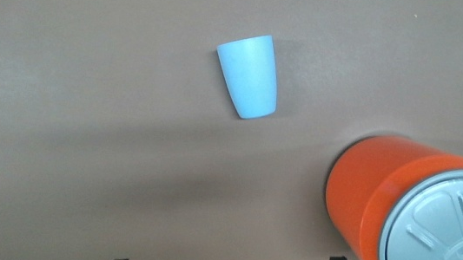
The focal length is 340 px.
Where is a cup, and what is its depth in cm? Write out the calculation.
Pixel: (248, 76)
Endpoints: (243, 39), (258, 117)
Apparent size = √((258 - 243)² + (117 - 39)²) = 79 px
Physical size ≈ 10.7 cm
Distance = focal length × physical size / apparent size = 340 × 10.7 / 79 = 46.1 cm
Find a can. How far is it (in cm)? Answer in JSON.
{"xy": [380, 191], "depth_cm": 36.0}
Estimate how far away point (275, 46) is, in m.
0.499
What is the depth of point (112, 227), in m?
0.538
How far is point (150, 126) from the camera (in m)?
0.514
